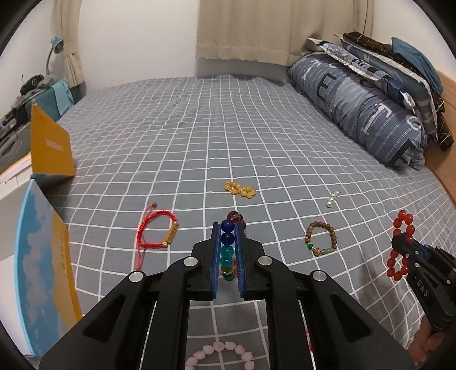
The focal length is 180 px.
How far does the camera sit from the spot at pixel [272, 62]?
30.7in or so.
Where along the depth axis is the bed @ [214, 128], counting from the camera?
Estimated at 20.4in.
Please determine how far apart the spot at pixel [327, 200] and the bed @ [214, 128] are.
Straight line: 15.0in.
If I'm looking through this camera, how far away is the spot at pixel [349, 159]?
16.8in or so.
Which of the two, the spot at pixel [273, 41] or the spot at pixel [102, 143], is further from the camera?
The spot at pixel [273, 41].
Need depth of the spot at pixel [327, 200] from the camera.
The depth is 11.8in.
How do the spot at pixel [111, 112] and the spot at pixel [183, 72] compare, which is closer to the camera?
Going with the spot at pixel [111, 112].
